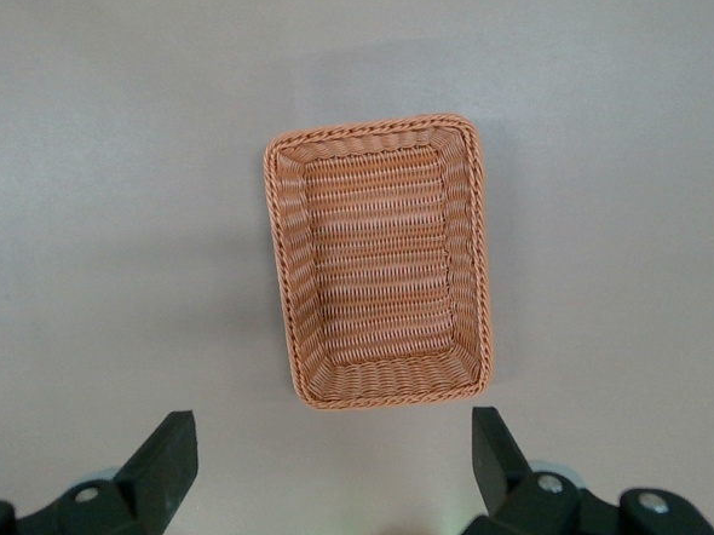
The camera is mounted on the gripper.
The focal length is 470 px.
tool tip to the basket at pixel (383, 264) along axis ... 44cm
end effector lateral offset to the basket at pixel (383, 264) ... 4cm right
